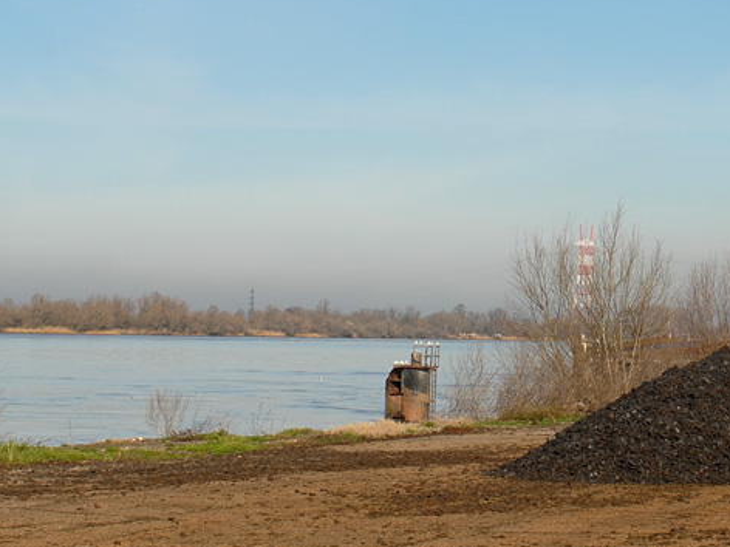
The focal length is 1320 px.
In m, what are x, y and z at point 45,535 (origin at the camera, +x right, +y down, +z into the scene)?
(-2.80, 2.31, 12.32)

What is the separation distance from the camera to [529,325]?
31.5 m

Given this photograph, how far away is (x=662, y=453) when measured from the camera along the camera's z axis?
1615cm

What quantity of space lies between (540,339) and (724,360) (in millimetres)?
12899

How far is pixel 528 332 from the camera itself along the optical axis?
104ft

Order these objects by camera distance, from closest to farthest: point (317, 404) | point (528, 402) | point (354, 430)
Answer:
point (354, 430) < point (528, 402) < point (317, 404)

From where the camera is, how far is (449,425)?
86.8 ft

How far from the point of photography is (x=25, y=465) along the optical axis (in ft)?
63.0

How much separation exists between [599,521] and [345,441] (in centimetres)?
1066

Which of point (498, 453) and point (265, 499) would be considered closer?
point (265, 499)

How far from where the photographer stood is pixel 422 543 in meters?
11.6

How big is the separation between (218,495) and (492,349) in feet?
64.7

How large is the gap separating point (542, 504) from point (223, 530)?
355 cm

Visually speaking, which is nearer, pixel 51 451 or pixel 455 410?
pixel 51 451

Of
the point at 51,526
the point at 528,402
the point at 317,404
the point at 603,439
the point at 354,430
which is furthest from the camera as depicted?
the point at 317,404

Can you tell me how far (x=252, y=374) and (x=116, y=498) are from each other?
188 ft

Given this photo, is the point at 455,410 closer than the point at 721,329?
Yes

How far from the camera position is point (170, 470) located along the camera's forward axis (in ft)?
60.2

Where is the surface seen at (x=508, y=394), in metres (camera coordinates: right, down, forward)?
(3.36, 2.85, 30.99)

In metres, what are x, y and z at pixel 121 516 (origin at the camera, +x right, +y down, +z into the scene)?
(-2.36, 2.38, 13.56)

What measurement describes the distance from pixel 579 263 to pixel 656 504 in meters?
17.9

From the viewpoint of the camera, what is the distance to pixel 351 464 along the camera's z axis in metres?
19.1

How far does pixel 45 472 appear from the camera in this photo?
18.3 metres
